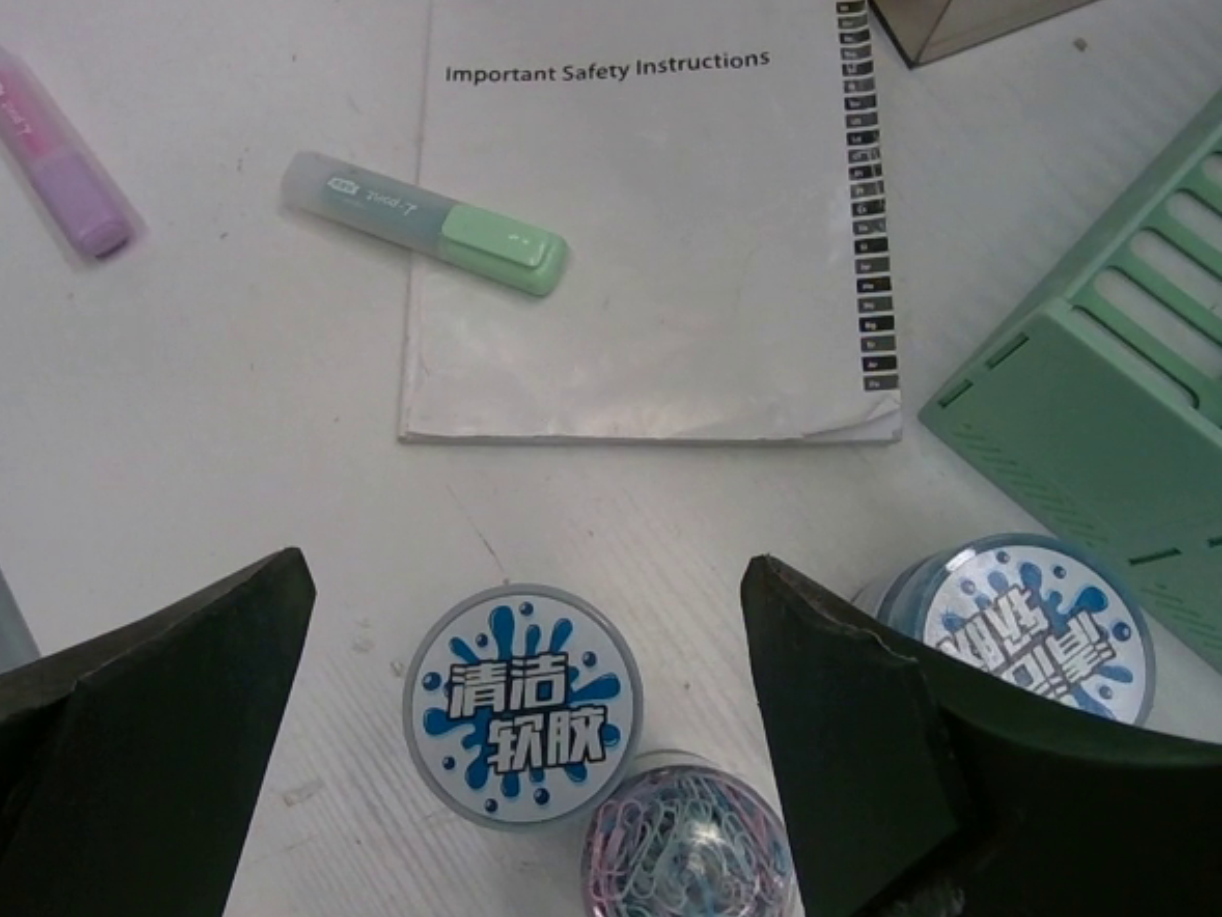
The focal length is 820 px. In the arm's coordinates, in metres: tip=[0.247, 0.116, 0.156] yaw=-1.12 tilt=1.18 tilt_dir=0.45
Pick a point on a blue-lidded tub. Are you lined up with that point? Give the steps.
Blue-lidded tub: pixel (521, 702)
Going straight down, the gripper lands at: (538, 625)
Gap right in the picture ≈ -0.004 m
Gap up in the picture ≈ -0.020 m
Picture right, in the arm's axes = (cos(yaw), sin(yaw)) = (cos(-1.12), sin(-1.12)) = (0.436, -0.900)
Picture up, in the arm's axes = (-sin(yaw), cos(yaw)) = (0.900, 0.436)
Move = gap right × picture right + gap up × picture up = -0.004 × (0.436, -0.900) + (-0.020) × (0.900, 0.436) = (-0.020, -0.005) m
Target = tip + move = (0.247, 0.116) + (-0.020, -0.005) = (0.227, 0.111) m
Length of the move = √((-0.020)² + (-0.005)²) = 0.021 m
Lined up (within 0.02 m)? 0.021 ≥ 0.02, so no
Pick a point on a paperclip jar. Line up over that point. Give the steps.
Paperclip jar: pixel (687, 874)
Going straight down, the gripper lands at: (538, 625)
Gap right in the picture ≈ 0.041 m
Gap up in the picture ≈ -0.065 m
Picture right, in the arm's axes = (cos(yaw), sin(yaw)) = (cos(-1.12), sin(-1.12)) = (0.436, -0.900)
Picture up, in the arm's axes = (-sin(yaw), cos(yaw)) = (0.900, 0.436)
Move = gap right × picture right + gap up × picture up = 0.041 × (0.436, -0.900) + (-0.065) × (0.900, 0.436) = (-0.041, -0.065) m
Target = tip + move = (0.247, 0.116) + (-0.041, -0.065) = (0.206, 0.051) m
Length of the move = √((-0.041)² + (-0.065)²) = 0.077 m
Lined up to begin with (within 0.02 m)? 0.077 ≥ 0.02, so no
